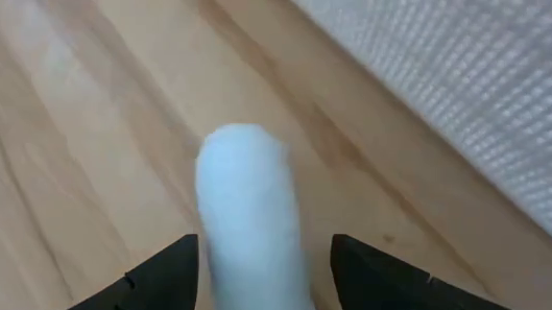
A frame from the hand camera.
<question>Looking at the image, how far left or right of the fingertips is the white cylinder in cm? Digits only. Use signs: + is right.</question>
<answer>-0.3</answer>
